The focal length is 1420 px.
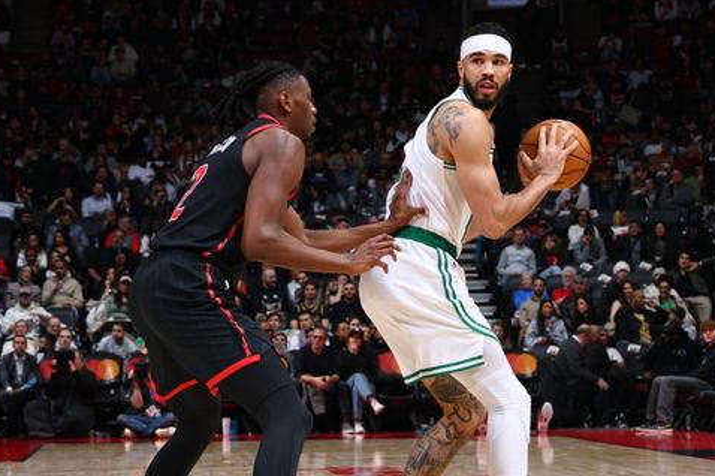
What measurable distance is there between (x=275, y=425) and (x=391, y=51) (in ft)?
69.0

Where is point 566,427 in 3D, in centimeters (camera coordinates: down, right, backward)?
(218, 240, -1628)

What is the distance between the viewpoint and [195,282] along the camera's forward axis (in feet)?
15.2

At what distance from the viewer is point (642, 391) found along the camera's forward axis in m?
16.3

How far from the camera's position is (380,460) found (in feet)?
37.4

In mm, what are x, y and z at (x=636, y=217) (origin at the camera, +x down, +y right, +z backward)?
(-272, 3754, -19112)

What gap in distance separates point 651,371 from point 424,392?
2617 mm

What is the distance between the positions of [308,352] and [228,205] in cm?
1096

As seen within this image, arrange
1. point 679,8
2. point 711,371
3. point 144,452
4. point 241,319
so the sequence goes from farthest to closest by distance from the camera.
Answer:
point 679,8
point 711,371
point 144,452
point 241,319

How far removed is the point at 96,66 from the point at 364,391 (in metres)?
11.1

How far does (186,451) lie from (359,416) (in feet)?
35.1

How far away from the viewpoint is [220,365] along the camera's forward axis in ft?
14.8

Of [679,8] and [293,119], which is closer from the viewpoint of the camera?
[293,119]

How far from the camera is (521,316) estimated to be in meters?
17.0

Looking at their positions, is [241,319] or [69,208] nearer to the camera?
[241,319]

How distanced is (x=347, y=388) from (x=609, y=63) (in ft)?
35.9

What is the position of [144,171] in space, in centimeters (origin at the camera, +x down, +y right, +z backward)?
(-98, -316, -2121)

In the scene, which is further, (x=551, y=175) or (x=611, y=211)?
(x=611, y=211)

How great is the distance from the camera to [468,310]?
504 centimetres

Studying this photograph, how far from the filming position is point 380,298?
5.09 m

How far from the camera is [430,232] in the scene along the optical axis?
516cm

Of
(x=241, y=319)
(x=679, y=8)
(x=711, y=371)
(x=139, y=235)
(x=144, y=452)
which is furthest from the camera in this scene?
(x=679, y=8)

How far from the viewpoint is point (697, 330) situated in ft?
55.1
